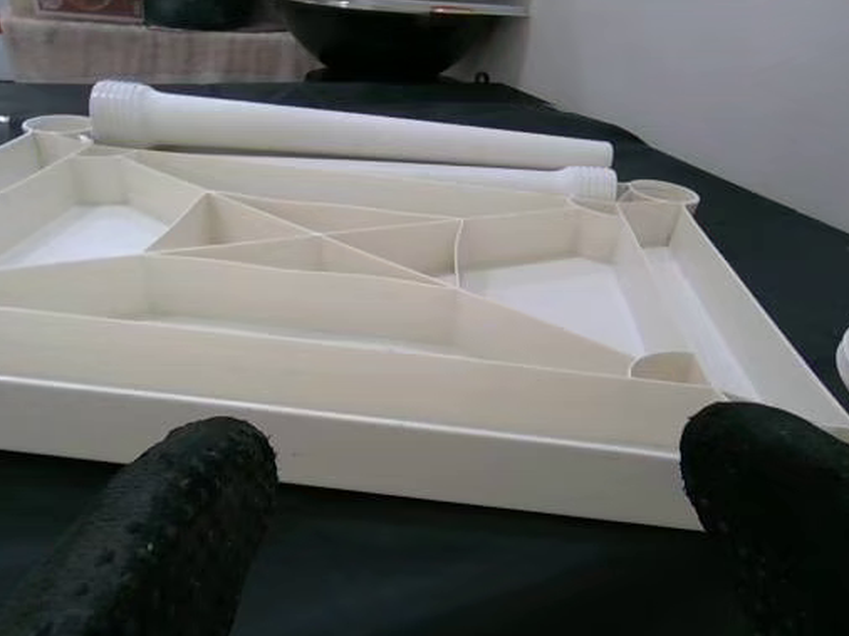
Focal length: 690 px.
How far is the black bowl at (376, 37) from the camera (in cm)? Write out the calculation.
True span ≈ 25.8 cm
Edges: (285, 22), (466, 53)
Apparent span = √((466 - 285)² + (53 - 22)²) = 184 px
Distance = focal length × true span / apparent span = 690 × 25.8 / 184 = 96.8 cm
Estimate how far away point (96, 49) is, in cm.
105.8
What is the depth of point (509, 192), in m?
0.47
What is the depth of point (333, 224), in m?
0.43
